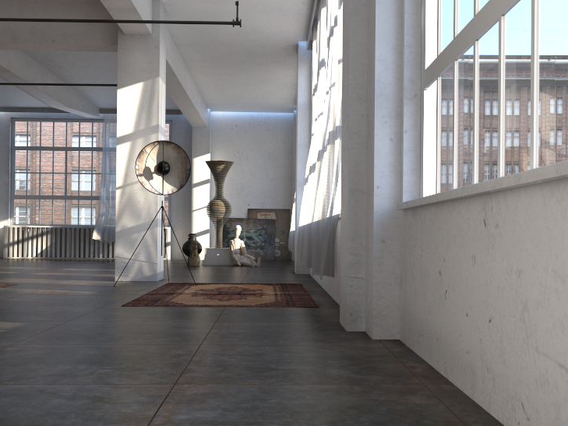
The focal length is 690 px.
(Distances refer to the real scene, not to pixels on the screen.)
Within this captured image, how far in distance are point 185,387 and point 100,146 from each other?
1651cm

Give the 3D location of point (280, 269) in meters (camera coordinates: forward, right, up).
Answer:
(13.58, -0.07, -1.11)

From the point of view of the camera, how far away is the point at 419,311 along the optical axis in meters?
3.78

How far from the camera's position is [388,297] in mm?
4381

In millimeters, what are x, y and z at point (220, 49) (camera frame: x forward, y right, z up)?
(12401, -1138, 2911)

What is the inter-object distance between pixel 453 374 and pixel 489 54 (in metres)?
1.41

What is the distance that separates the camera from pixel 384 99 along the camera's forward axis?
4422mm

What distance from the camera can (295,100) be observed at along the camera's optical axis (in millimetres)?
16980

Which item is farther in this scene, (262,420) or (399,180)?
(399,180)

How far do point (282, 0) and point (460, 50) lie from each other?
678 centimetres

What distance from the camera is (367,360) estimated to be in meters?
3.63

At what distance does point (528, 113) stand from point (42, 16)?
8961 mm

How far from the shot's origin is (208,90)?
15930 mm

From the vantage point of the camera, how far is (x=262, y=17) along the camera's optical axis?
416 inches

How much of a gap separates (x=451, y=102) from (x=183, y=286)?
5646 mm

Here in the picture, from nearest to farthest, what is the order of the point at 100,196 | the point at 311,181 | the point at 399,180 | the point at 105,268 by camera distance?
the point at 399,180, the point at 311,181, the point at 105,268, the point at 100,196

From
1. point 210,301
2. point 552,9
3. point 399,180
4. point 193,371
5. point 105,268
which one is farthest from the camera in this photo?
point 105,268

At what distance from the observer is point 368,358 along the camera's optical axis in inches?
145

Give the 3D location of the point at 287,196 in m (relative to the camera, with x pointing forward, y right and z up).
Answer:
(18.71, 0.11, 0.44)

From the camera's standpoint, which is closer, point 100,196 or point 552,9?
point 552,9

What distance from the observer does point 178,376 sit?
3.18 metres

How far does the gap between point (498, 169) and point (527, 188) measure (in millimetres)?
633

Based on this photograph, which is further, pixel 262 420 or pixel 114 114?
pixel 114 114
